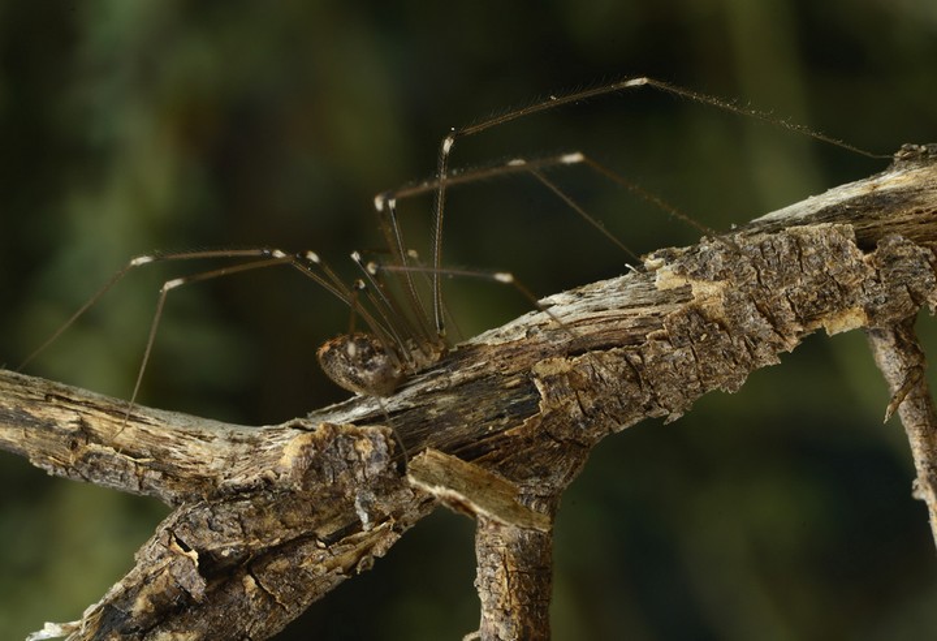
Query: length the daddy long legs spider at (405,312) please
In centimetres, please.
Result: 4 centimetres.
